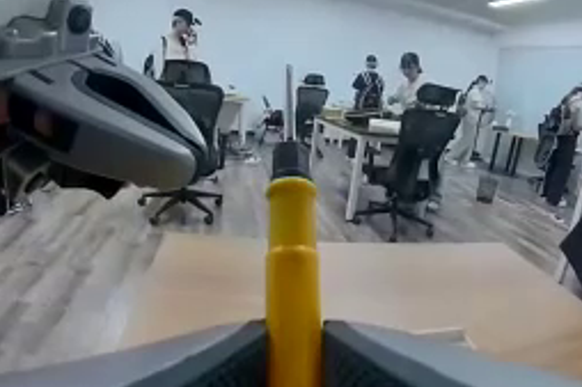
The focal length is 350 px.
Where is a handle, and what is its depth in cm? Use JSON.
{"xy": [289, 314], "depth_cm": 10.5}
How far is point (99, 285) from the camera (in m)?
1.563
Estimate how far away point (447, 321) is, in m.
0.488
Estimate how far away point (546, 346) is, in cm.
41.9
